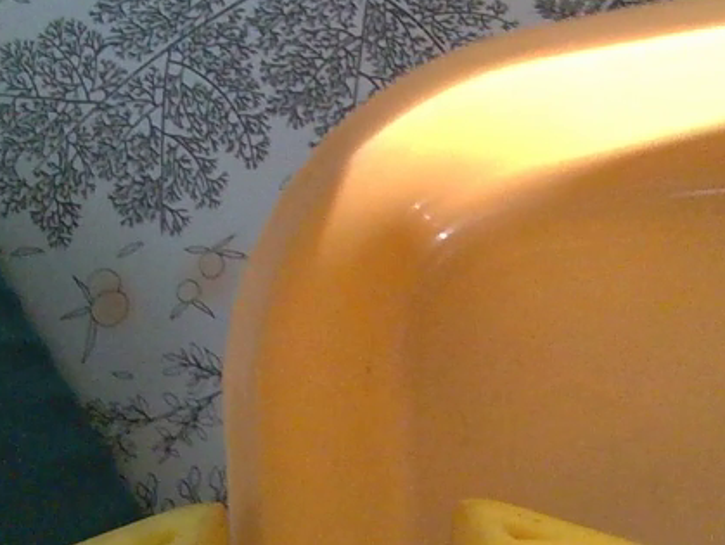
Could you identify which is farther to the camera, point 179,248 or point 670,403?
point 179,248

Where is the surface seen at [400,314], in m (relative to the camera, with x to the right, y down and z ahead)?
(0.008, 0.008, 0.139)

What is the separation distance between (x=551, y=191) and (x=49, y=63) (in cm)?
13.3

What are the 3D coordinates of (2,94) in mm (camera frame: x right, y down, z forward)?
(-98, -49, 179)

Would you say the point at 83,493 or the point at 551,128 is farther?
the point at 83,493

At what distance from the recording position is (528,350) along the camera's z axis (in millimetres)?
137

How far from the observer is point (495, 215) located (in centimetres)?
13.7

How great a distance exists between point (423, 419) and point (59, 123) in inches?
4.72

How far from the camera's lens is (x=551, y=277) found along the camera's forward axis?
0.448 feet

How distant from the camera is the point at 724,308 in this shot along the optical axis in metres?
0.13

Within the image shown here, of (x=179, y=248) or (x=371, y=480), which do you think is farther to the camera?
(x=179, y=248)

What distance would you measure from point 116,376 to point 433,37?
0.366 feet

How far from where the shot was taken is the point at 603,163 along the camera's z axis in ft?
0.43

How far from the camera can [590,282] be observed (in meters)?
0.14

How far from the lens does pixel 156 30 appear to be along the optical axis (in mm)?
168

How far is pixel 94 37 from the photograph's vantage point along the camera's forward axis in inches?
6.78

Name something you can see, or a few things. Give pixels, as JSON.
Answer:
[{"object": "orange tray", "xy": [327, 315]}]

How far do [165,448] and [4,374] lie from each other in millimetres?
41
